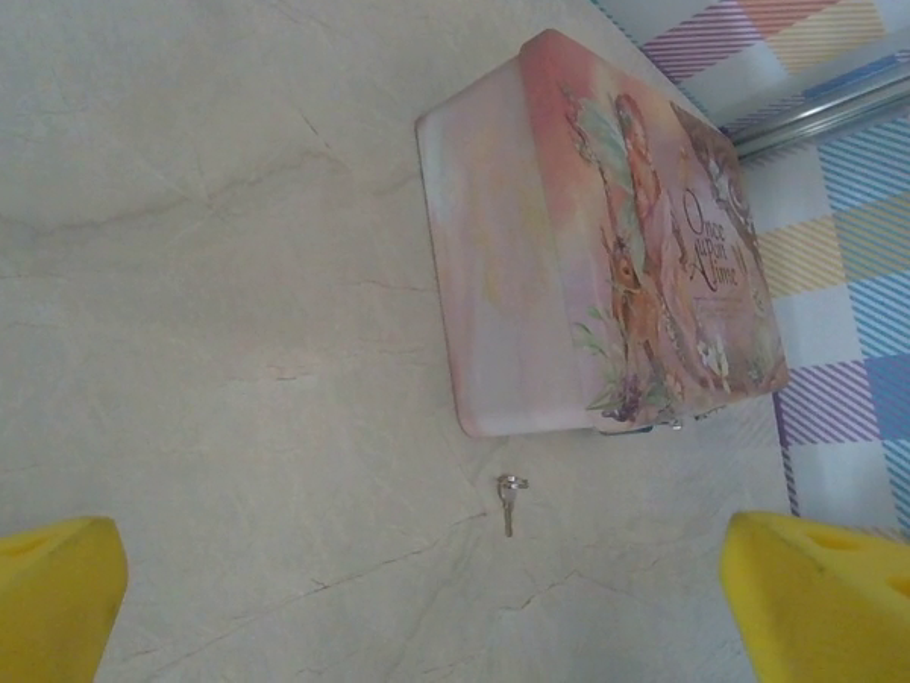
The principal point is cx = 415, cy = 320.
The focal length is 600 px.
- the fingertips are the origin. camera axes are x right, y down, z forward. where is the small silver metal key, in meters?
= (0.047, 0.059, 0.214)
